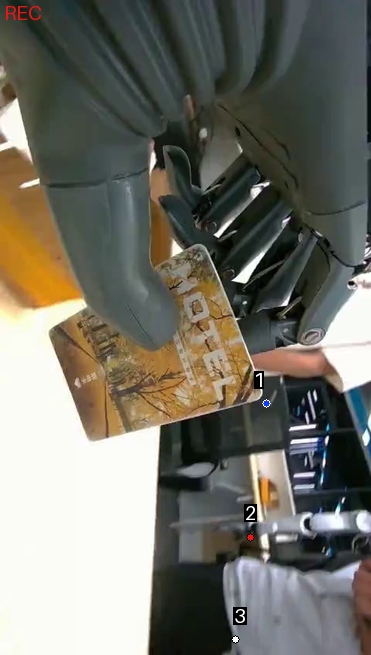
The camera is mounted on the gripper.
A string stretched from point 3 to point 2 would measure 143 cm.
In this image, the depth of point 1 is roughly 159 cm.
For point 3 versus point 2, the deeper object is point 2.
